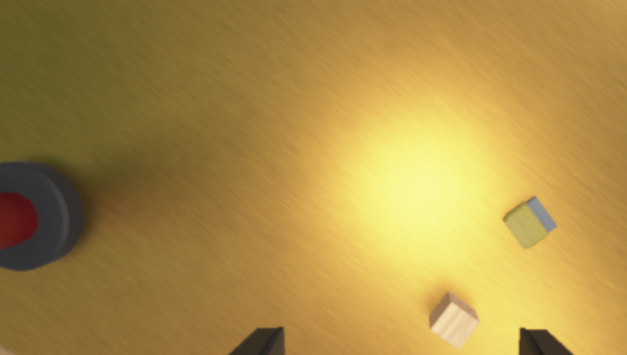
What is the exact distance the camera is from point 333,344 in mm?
407

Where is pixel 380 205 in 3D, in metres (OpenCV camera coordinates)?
(0.056, 0.023, 0.389)

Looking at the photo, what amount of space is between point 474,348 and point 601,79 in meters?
0.244

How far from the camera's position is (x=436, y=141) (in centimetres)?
37.5

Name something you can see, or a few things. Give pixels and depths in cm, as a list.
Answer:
- block (453,319): 35.6 cm
- plug (529,222): 35.7 cm

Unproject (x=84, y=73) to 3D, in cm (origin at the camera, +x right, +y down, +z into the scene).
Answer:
(-18.2, -8.4, 42.7)

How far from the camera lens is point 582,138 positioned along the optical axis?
35.1 centimetres

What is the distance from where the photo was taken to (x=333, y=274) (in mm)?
402

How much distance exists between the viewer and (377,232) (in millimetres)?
391

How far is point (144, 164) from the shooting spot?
0.425 m

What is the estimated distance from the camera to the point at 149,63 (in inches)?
16.37

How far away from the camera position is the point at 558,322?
14.45 inches
